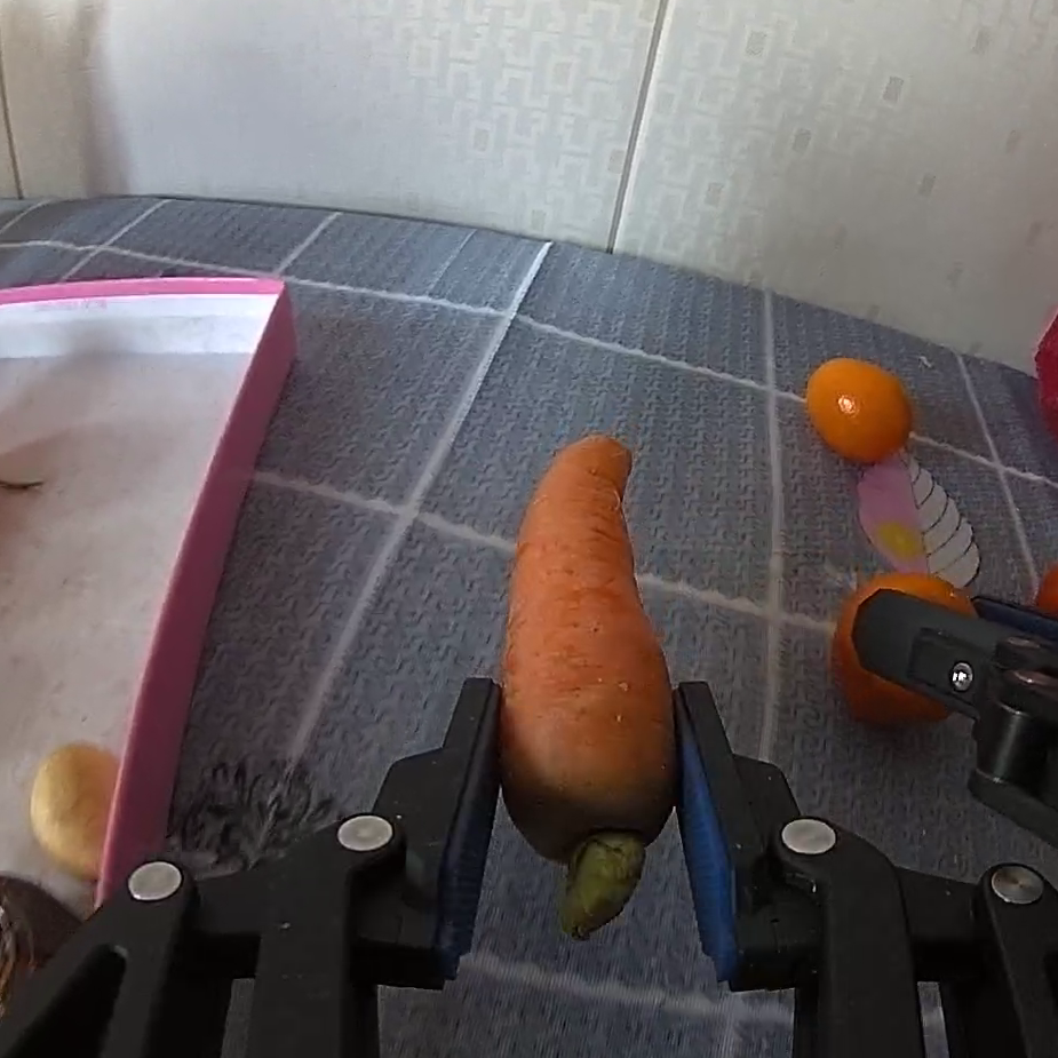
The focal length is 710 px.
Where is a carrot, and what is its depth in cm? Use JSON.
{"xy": [585, 721], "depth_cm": 10.1}
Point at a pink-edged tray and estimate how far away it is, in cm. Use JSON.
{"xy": [127, 396], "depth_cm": 20.2}
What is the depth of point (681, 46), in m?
0.25
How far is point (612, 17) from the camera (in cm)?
24.1
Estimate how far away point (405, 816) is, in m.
0.08
